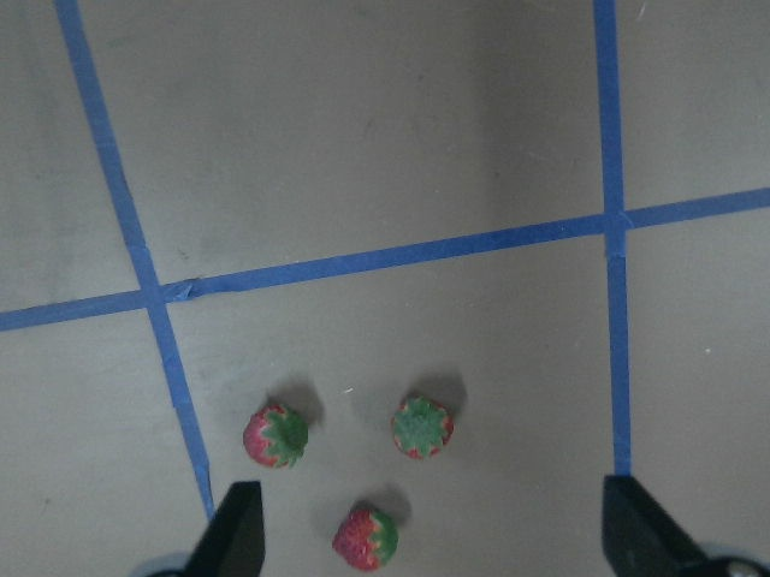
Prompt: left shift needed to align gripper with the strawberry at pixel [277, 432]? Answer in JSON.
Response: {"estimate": true}

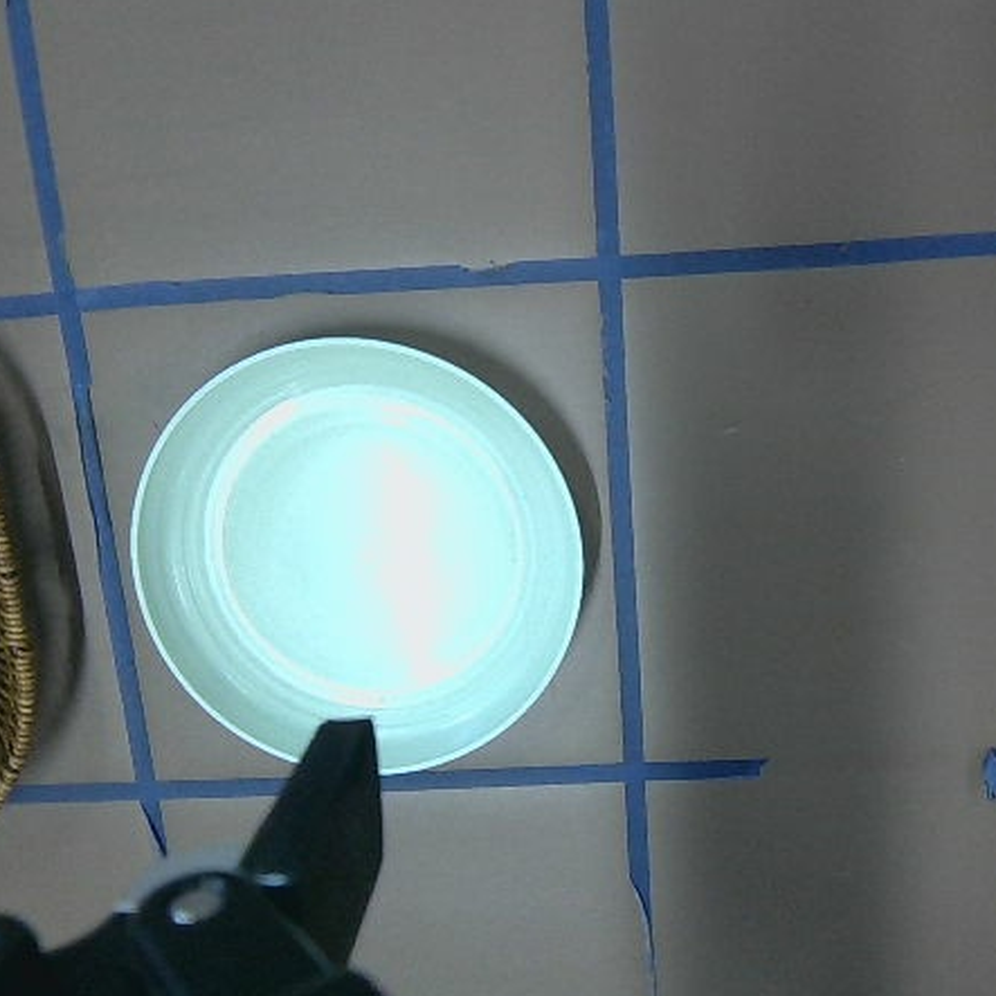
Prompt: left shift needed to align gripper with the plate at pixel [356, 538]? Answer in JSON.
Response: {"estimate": true}

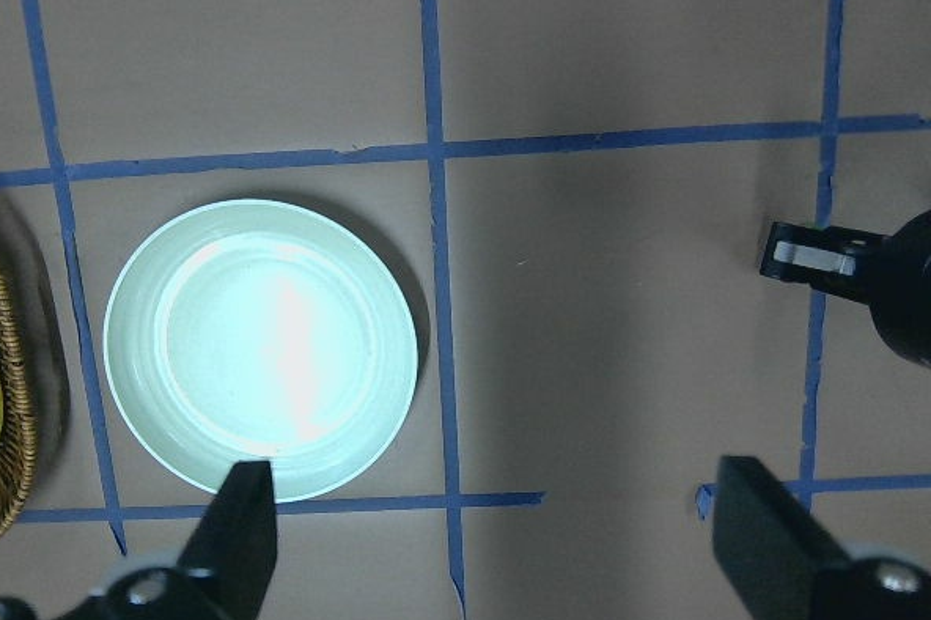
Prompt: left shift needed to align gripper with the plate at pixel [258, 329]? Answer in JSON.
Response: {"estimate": true}

